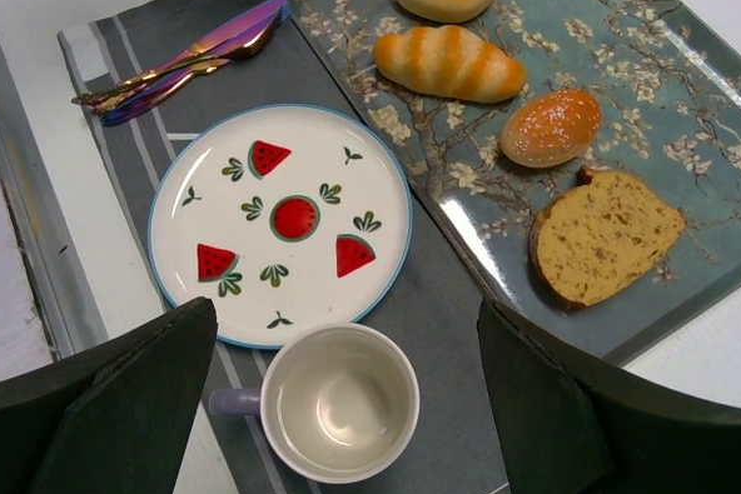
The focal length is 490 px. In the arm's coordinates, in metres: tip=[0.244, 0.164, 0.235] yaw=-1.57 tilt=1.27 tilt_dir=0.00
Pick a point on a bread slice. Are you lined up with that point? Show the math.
Bread slice: pixel (602, 236)
Where the gripper would land if it went straight down: (363, 392)
Gap right in the picture ≈ 0.175 m
Gap up in the picture ≈ 0.108 m
Picture right, in the arm's axes = (cos(yaw), sin(yaw)) = (cos(-1.57), sin(-1.57)) = (0.001, -1.000)
Picture up, in the arm's axes = (-sin(yaw), cos(yaw)) = (1.000, 0.001)
Move = gap right * picture right + gap up * picture up = 0.175 * (0.001, -1.000) + 0.108 * (1.000, 0.001) = (0.108, -0.175) m
Goal = tip + move = (0.244, 0.164) + (0.108, -0.175) = (0.352, -0.011) m
Distance to move = sqrt(0.108^2 + (-0.175)^2) = 0.206 m
Lined up (within 0.02 m)? 0.206 >= 0.02, so no
